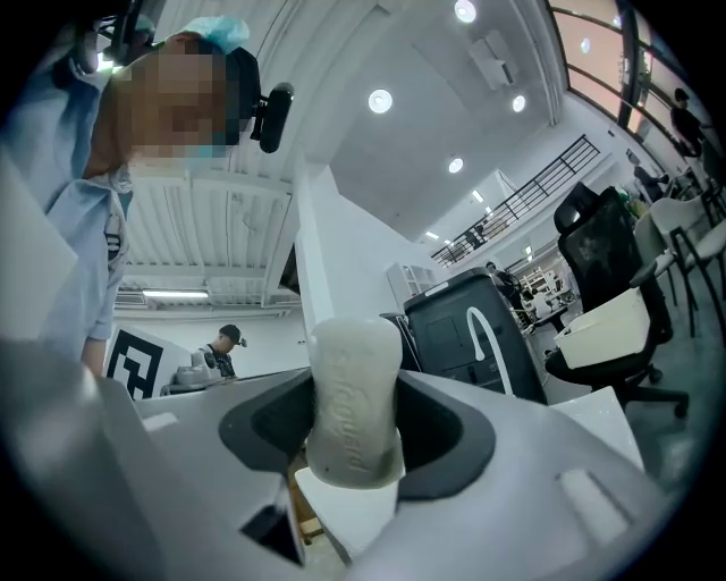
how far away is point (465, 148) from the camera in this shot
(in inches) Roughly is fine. 136 inches, roughly.
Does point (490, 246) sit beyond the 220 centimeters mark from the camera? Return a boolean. True
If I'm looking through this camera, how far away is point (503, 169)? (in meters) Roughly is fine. Roughly 3.68 meters.
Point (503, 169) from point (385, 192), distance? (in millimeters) Roughly 3786 millimeters.
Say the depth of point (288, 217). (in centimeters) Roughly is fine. Looks like 167 centimeters.
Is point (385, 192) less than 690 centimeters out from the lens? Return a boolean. True
